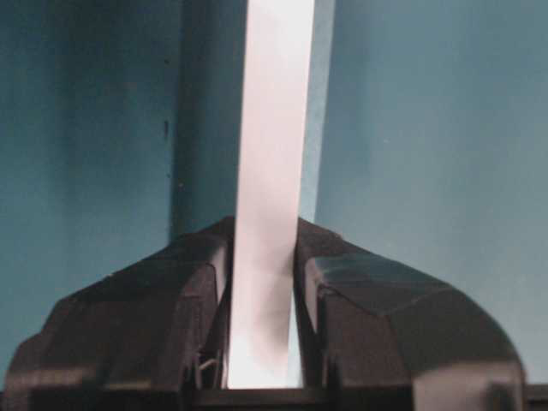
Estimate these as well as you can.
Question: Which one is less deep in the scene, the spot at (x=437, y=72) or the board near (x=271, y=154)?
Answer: The board near (x=271, y=154).

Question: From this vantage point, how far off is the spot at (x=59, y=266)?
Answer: 0.213 metres.

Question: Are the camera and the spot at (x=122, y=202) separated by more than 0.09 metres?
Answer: Yep.

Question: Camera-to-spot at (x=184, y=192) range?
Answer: 0.209 metres.

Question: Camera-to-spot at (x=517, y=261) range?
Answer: 0.220 metres.

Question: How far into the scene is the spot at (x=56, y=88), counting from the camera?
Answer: 0.198 metres.

